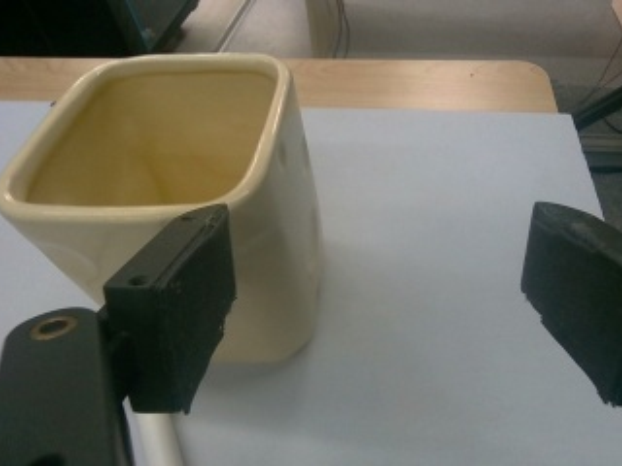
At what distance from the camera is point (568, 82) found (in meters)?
1.362

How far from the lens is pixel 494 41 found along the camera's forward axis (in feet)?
5.162

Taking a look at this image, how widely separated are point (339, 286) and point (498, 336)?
0.270 ft

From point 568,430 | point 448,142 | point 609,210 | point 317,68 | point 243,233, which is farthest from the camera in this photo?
point 609,210

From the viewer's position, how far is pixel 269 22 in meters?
1.877

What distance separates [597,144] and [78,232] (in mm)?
1422

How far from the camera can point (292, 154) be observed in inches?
5.86

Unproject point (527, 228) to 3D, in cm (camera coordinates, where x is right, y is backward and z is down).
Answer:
(12.3, -22.9, -0.3)

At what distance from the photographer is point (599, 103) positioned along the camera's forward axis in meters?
1.101

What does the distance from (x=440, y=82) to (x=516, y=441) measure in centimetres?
28.8

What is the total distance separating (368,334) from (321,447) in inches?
2.13

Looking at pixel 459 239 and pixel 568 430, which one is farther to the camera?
pixel 459 239

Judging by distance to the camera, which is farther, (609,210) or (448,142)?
(609,210)

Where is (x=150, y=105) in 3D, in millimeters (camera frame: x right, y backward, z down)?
(-66, -182, -53)

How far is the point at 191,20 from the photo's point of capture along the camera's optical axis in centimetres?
194.8

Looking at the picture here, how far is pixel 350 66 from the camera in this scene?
386mm

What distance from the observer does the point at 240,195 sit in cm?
11.6
